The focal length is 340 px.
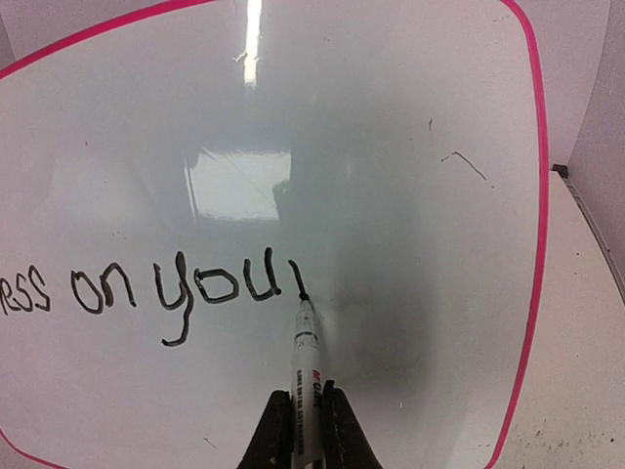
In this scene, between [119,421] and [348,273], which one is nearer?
[348,273]

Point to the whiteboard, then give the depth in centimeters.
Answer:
(410, 147), 13.6 centimeters

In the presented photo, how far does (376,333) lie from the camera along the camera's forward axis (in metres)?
0.153

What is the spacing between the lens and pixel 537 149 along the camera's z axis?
13.2 centimetres

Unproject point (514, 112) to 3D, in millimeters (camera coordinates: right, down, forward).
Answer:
(97, -58, 130)

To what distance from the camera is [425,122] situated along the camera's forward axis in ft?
0.436

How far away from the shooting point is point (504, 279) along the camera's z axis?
146 millimetres

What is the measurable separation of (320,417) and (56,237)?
0.163 m

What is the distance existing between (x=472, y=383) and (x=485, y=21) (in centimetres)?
18.3

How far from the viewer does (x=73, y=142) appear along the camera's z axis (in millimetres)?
135

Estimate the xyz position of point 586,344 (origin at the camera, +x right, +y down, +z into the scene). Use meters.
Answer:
(0.284, 0.109, 0.248)

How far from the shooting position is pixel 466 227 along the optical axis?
0.142 meters

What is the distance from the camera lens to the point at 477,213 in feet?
0.463

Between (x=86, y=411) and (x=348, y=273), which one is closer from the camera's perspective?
(x=348, y=273)

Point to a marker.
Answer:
[306, 342]

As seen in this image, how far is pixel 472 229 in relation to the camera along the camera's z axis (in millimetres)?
143

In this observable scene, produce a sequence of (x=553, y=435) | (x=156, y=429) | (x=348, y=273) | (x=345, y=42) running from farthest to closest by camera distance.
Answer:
(x=553, y=435) > (x=156, y=429) > (x=348, y=273) > (x=345, y=42)

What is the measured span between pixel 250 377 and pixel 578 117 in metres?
0.598

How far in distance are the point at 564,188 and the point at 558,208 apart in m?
0.064
